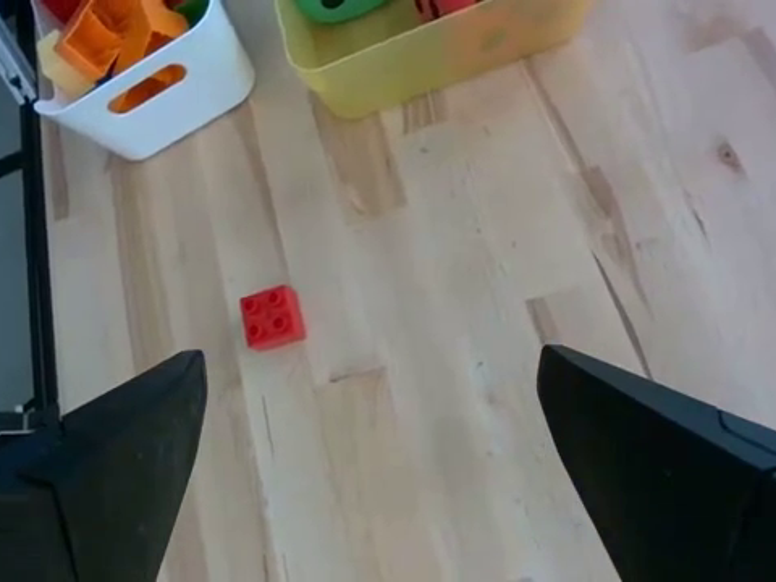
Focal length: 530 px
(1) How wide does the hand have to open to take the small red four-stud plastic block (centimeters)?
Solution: 3
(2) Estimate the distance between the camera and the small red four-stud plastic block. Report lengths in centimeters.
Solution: 32
